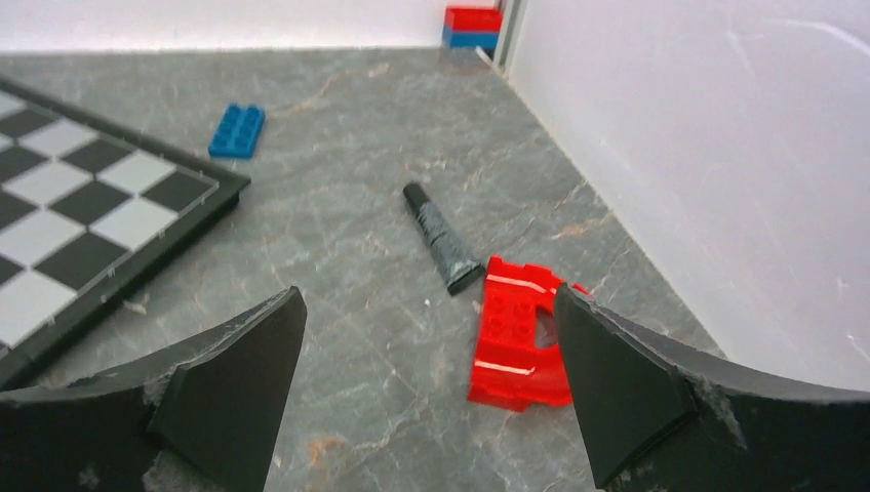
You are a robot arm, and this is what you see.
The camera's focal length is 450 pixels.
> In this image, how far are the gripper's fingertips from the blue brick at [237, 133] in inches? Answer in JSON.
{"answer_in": 11.3}
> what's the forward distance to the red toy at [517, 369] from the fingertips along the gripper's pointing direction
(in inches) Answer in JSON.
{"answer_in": 0.9}
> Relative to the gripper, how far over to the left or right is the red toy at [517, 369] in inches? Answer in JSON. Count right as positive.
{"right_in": 1.9}
